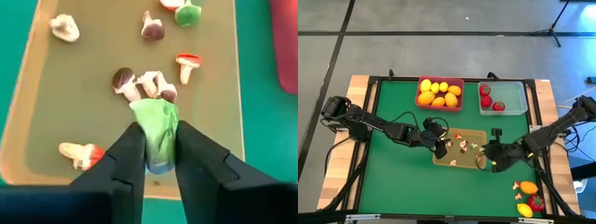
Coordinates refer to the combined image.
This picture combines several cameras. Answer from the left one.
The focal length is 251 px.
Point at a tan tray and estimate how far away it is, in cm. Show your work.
Pixel: (42, 99)
Opposite edges: (20, 72), (238, 59)
Size in pixels = sqrt((238 - 20)^2 + (72 - 59)^2) = 218 px
Physical size: about 20.3 cm
Depth = focal length * physical size / size in pixels = 251 * 20.3 / 218 = 23.4 cm
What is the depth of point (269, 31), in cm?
36.0
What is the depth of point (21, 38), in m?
0.248
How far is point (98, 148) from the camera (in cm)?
22.2
